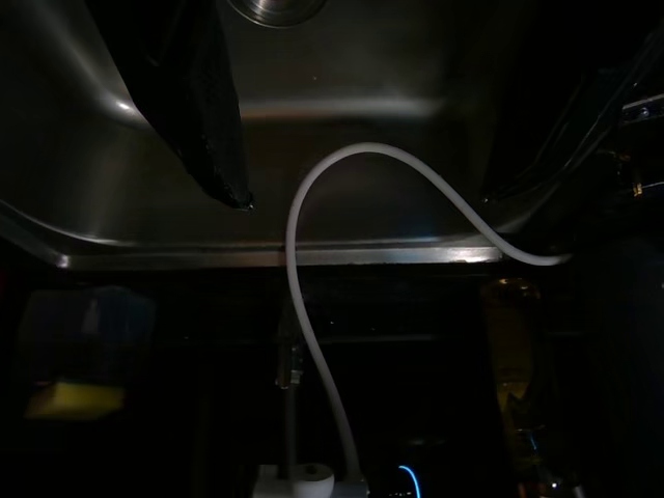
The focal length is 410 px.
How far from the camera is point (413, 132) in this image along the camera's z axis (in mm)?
498

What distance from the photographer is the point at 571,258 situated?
418 mm

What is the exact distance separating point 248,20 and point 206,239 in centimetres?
23.6

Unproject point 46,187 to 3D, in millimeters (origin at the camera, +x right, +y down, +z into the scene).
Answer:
(-287, -68, 408)

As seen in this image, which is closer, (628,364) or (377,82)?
(628,364)

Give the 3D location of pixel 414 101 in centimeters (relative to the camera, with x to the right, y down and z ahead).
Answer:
(10.0, -18.7, 49.9)

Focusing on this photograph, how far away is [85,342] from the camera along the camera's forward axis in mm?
459

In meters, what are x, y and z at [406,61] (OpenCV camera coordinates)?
(0.083, -0.217, 0.459)

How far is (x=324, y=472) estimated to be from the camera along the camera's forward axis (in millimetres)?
300

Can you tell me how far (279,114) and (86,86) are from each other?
21.3 cm

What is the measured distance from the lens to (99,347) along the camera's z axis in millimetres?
458

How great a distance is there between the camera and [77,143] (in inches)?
17.28

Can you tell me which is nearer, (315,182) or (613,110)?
(613,110)

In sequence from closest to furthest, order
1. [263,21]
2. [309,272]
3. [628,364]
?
[628,364], [263,21], [309,272]

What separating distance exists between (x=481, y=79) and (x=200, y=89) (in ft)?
1.52

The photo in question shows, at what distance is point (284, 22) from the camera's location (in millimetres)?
420

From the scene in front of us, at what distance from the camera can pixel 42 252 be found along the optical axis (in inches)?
17.26

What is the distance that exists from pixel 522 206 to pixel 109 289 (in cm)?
47.6

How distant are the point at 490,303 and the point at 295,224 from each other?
0.25 metres

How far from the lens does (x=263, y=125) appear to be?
51.3cm

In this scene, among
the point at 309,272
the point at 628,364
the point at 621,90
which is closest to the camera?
the point at 621,90

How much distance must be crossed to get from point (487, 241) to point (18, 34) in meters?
0.50

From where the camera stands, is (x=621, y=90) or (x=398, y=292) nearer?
(x=621, y=90)
